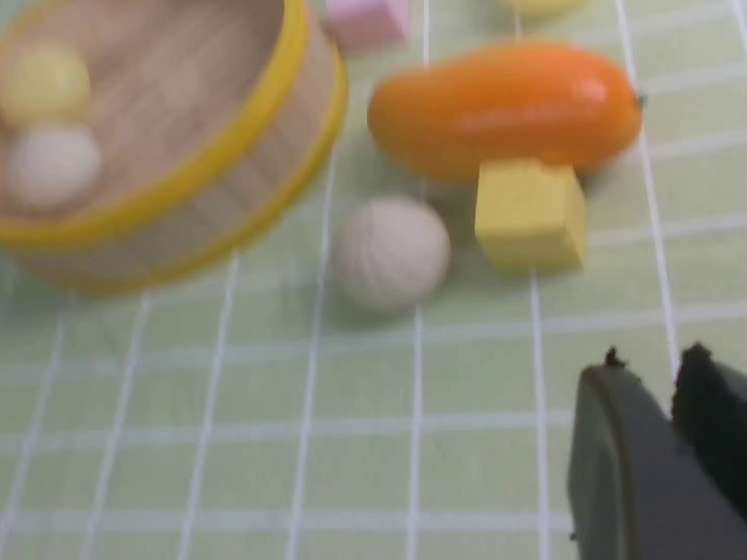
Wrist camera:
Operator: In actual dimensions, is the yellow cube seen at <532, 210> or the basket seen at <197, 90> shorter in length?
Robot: yellow cube
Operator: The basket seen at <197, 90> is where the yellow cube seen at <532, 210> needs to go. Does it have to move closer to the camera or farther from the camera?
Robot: farther
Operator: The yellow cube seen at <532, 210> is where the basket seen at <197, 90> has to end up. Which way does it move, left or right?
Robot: right
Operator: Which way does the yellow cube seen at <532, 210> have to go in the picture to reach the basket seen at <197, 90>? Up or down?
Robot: up
